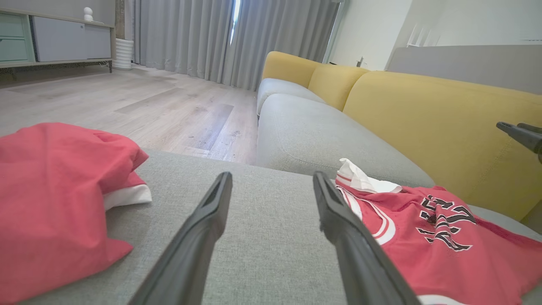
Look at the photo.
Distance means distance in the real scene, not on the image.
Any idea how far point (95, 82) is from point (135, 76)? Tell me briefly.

Straight line: 0.66m.

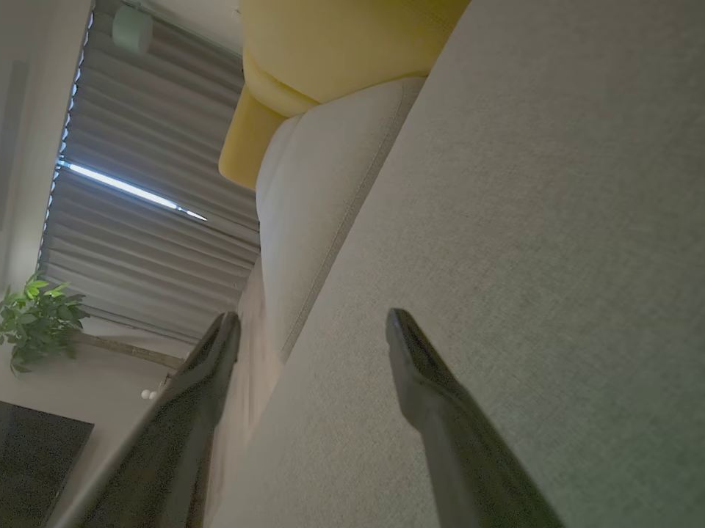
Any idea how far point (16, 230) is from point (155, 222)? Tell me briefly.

Straight line: 1.27m.

